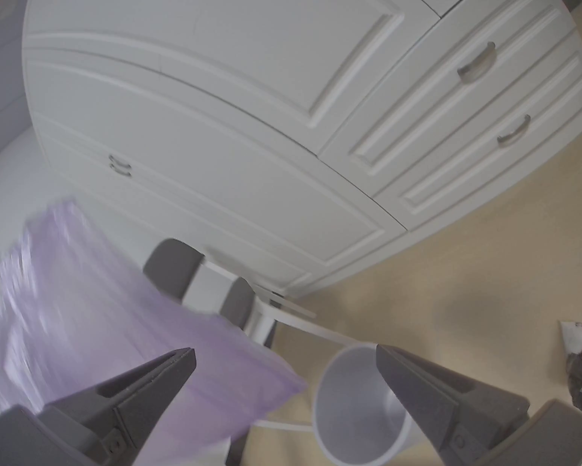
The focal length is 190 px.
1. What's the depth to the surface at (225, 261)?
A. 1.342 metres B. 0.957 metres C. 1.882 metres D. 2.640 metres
B
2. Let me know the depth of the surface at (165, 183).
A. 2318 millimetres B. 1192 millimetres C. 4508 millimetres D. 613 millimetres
D
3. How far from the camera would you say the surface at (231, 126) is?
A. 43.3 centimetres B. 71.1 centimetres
A
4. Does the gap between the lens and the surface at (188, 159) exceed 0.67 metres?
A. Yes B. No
B
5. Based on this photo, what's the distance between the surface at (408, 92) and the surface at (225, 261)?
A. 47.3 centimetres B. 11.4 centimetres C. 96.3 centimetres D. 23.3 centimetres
C
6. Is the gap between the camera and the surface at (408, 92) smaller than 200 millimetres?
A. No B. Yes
A
